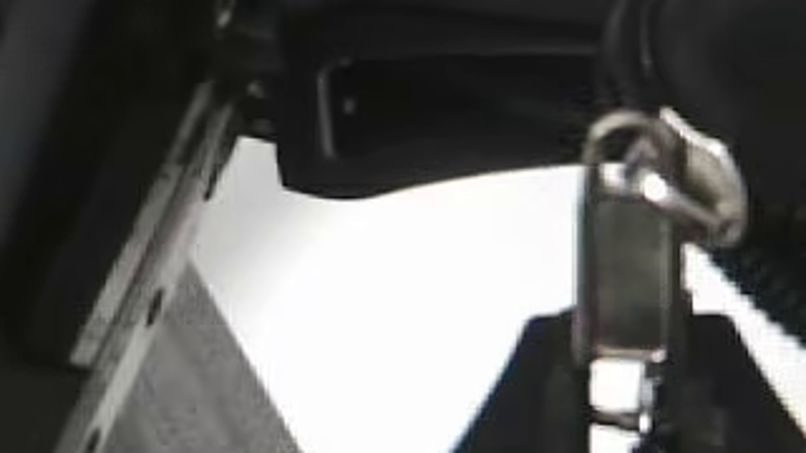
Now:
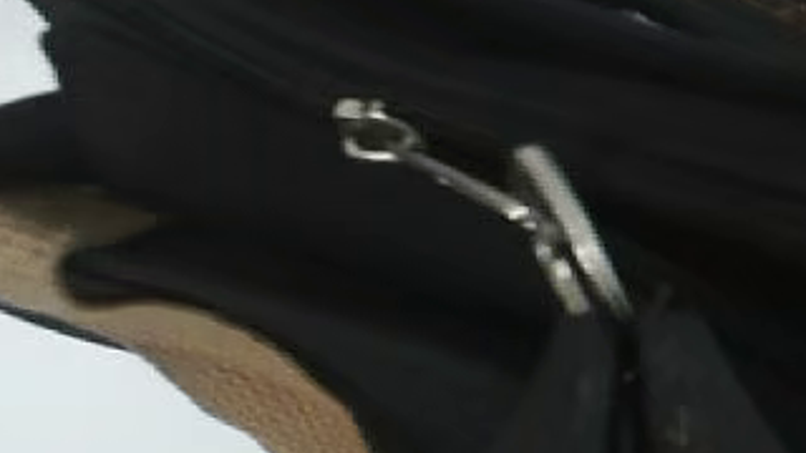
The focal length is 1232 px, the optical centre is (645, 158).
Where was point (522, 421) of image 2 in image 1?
on the gripper
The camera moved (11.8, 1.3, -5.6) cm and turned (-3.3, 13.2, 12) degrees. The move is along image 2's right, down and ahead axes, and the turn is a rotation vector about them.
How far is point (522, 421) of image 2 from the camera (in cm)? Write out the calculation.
In image 1: it moves with the camera, so can't triangulate
Estimated depth ≈ 9.6 cm
